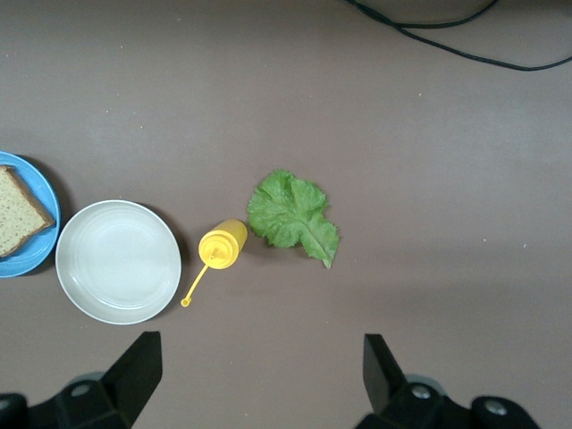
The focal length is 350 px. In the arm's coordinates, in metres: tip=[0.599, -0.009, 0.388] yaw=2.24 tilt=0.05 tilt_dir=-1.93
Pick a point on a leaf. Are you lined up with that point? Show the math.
Leaf: at (287, 206)
Where the gripper would land: (285, 237)
Offset right in the image ~ 0.004 m
Offset up in the image ~ 0.048 m
Image right, in the arm's axes = (cos(yaw), sin(yaw)) = (cos(2.24), sin(2.24)) = (-0.620, 0.784)
Image up, in the arm's axes = (-sin(yaw), cos(yaw)) = (-0.784, -0.620)
Move = offset right * image right + offset up * image up = 0.004 * (-0.620, 0.784) + 0.048 * (-0.784, -0.620) = (-0.040, -0.027) m
New position = tip + move = (0.599, -0.009) + (-0.040, -0.027) = (0.559, -0.036) m
Length of the move = sqrt((-0.040)**2 + (-0.027)**2) = 0.048 m
Lined up (within 0.02 m)? 0.048 >= 0.02, so no
